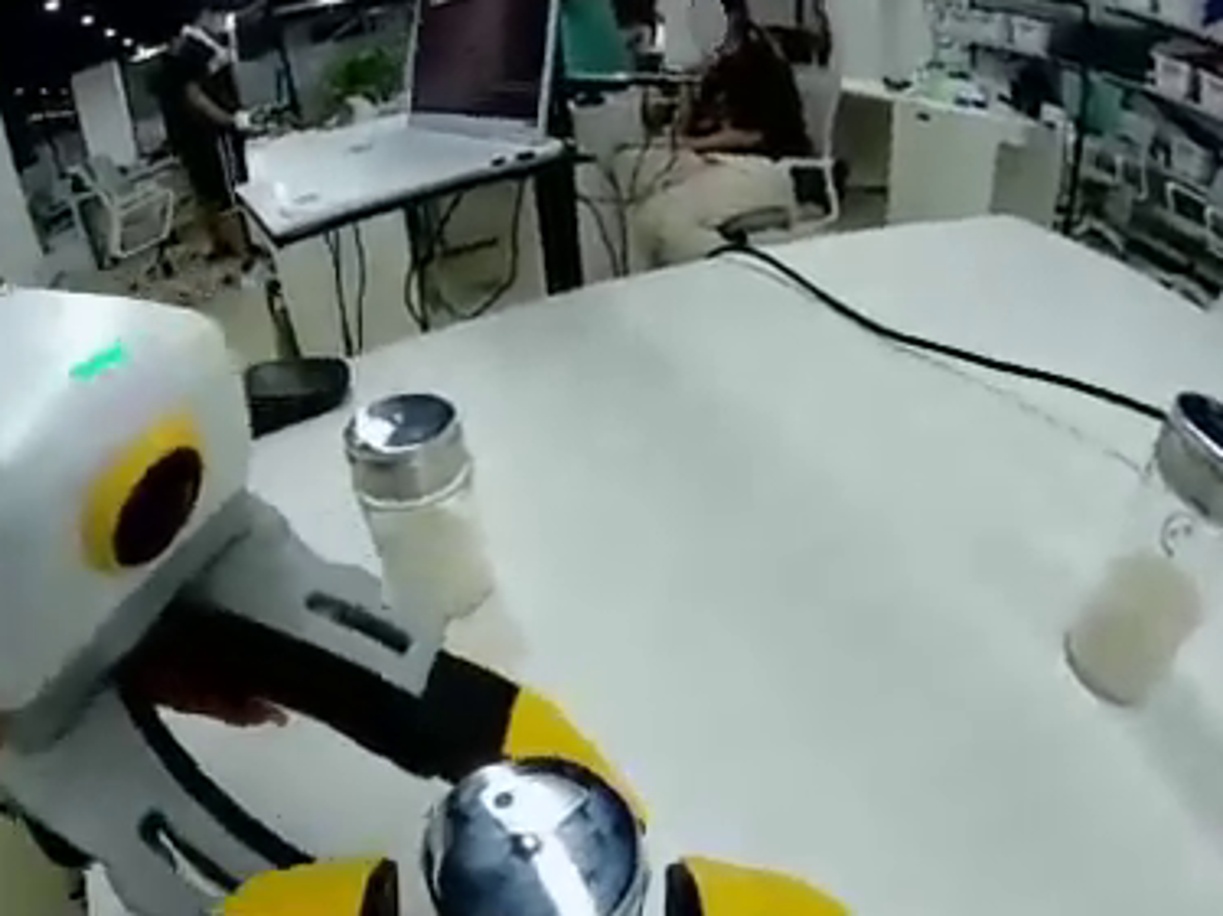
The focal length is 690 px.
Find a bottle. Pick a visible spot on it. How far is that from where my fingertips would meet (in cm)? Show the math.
Where the fingertips would meet: at (584, 837), depth ≈ 12.8 cm
Bottle: at (412, 467), depth ≈ 24.4 cm
Forward = object depth − fingertip depth = 24.4 − 12.8 = 11.6 cm
Right of the fingertips ≈ -5.2 cm
Down from the fingertips ≈ -8.7 cm
Straight-line distance = √(forward² + right² + down²) = √(11.6² + (-5.2)² + (-8.7)²) = 15.4 cm
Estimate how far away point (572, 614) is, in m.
0.29
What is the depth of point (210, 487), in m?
0.11
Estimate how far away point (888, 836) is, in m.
0.20
